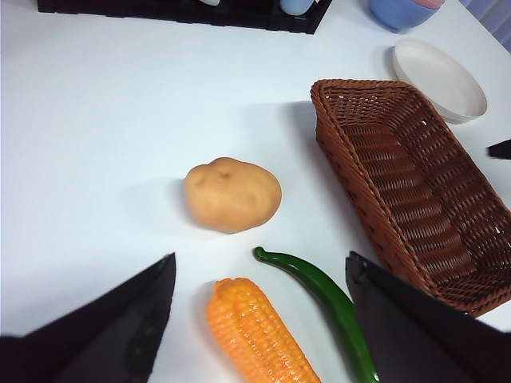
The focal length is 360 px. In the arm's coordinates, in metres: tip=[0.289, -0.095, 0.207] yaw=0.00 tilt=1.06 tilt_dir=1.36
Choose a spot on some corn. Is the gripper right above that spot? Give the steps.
Corn: at (247, 327)
Spot straight below the gripper: (176, 373)
Offset right in the picture ≈ 0.037 m
Offset up in the picture ≈ 0.021 m
Picture right, in the arm's axes = (cos(yaw), sin(yaw)) = (cos(0.00), sin(0.00)) = (1.000, 0.000)
Picture up, in the arm's axes = (-sin(yaw), cos(yaw)) = (0.000, 1.000)
Move = offset right × picture right + offset up × picture up = 0.037 × (1.000, 0.000) + 0.021 × (0.000, 1.000) = (0.037, 0.021) m
Goal = tip + move = (0.289, -0.095) + (0.037, 0.021) = (0.326, -0.074) m
Length of the move = √(0.037² + 0.021²) = 0.043 m
Lined up (within 0.02 m)? 0.043 ≥ 0.02, so no
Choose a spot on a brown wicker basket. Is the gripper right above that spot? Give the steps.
Brown wicker basket: at (433, 217)
Spot straight below the gripper: (176, 373)
Offset right in the picture ≈ 0.273 m
Offset up in the picture ≈ 0.180 m
Picture right, in the arm's axes = (cos(yaw), sin(yaw)) = (cos(0.00), sin(0.00)) = (1.000, 0.000)
Picture up, in the arm's axes = (-sin(yaw), cos(yaw)) = (0.000, 1.000)
Move = offset right × picture right + offset up × picture up = 0.273 × (1.000, 0.000) + 0.180 × (0.000, 1.000) = (0.273, 0.180) m
Goal = tip + move = (0.289, -0.095) + (0.273, 0.180) = (0.562, 0.085) m
Length of the move = √(0.273² + 0.180²) = 0.327 m
Lined up (within 0.02 m)? 0.327 ≥ 0.02, so no
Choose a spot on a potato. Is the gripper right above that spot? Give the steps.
Potato: at (233, 195)
Spot straight below the gripper: (176, 373)
Offset right in the picture ≈ 0.018 m
Offset up in the picture ≈ 0.122 m
Picture right, in the arm's axes = (cos(yaw), sin(yaw)) = (cos(0.00), sin(0.00)) = (1.000, 0.000)
Picture up, in the arm's axes = (-sin(yaw), cos(yaw)) = (0.000, 1.000)
Move = offset right × picture right + offset up × picture up = 0.018 × (1.000, 0.000) + 0.122 × (0.000, 1.000) = (0.018, 0.122) m
Goal = tip + move = (0.289, -0.095) + (0.018, 0.122) = (0.307, 0.027) m
Length of the move = √(0.018² + 0.122²) = 0.123 m
Lined up (within 0.02 m)? 0.123 ≥ 0.02, so no
